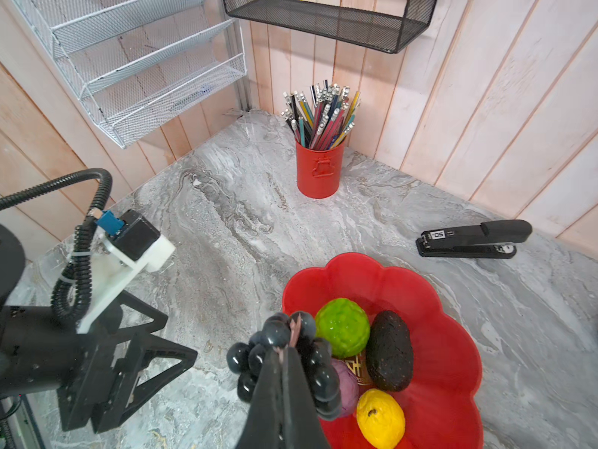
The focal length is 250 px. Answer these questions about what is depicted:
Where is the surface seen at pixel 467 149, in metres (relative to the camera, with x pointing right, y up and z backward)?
(0.305, 0.130, -0.485)

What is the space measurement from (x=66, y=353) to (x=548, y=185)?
0.655 metres

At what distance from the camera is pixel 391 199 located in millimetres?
519

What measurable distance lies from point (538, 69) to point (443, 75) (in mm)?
114

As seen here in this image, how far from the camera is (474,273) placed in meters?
0.433

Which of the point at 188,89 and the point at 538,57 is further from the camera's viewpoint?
the point at 188,89

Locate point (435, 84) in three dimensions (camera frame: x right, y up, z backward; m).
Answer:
(0.235, 0.227, -0.452)

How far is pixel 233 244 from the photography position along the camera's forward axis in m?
0.468

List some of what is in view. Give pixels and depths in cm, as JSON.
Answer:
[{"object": "yellow fruit", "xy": [379, 418], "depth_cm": 28.4}, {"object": "dark avocado", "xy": [390, 349], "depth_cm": 31.7}, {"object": "black stapler", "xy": [474, 238], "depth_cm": 41.9}, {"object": "bumpy green ball", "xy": [341, 326], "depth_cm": 32.1}, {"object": "red scalloped fruit bowl", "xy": [441, 330], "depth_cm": 34.9}]

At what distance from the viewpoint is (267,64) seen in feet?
2.065

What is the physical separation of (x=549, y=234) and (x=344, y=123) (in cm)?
41.5

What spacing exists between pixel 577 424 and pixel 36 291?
2.668 feet

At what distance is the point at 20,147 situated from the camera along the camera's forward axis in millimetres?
406

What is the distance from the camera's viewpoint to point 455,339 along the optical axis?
33.7cm

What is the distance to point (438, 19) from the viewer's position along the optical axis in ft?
1.312

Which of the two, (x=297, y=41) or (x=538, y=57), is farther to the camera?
(x=297, y=41)

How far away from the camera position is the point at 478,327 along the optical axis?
0.388 metres

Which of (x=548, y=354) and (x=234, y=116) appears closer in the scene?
(x=548, y=354)
